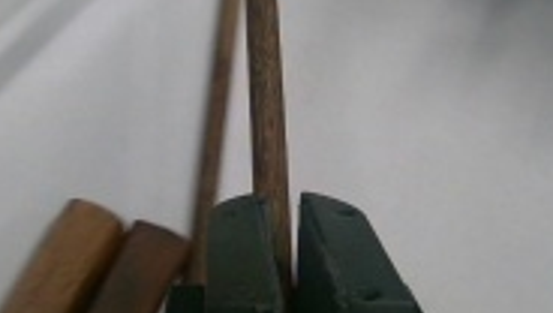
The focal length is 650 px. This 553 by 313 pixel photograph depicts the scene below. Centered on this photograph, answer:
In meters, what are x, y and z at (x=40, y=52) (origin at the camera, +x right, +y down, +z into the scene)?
(-0.074, -0.033, 0.201)

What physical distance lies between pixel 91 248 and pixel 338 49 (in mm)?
121

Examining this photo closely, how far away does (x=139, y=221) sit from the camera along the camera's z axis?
16.2 centimetres

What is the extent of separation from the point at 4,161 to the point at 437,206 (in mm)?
128

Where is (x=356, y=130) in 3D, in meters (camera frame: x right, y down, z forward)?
(0.025, -0.008, 0.213)

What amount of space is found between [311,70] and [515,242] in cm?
8.5

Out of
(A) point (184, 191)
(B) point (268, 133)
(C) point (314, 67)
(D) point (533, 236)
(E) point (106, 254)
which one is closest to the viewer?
(B) point (268, 133)

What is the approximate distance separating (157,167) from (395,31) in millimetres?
110

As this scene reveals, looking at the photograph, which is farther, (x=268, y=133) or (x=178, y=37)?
(x=178, y=37)

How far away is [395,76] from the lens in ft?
0.765

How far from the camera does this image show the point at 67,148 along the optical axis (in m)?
0.183

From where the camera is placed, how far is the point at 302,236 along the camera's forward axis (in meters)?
0.097

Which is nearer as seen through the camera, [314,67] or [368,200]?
[368,200]

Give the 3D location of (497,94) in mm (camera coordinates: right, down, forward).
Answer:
(77, -21, 240)

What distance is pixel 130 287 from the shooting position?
152 mm

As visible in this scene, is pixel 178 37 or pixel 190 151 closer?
pixel 190 151

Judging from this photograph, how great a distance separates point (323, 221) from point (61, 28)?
0.147 metres

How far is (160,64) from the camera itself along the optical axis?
0.211 m

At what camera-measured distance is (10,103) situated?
187 mm

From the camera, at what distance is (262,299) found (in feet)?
0.253

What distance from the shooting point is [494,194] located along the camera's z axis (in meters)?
0.211

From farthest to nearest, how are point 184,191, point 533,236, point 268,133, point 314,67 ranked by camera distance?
point 314,67, point 533,236, point 184,191, point 268,133

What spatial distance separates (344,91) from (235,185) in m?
0.056
